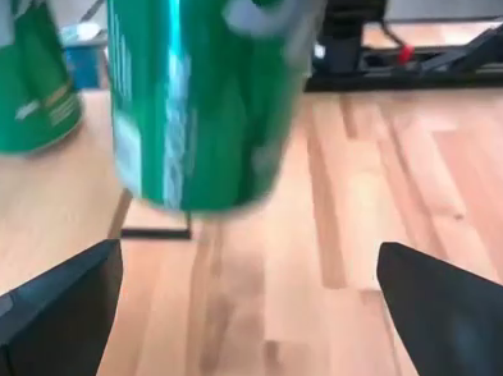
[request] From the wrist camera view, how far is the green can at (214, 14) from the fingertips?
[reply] 6.3cm
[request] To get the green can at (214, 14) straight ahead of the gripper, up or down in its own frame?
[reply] up
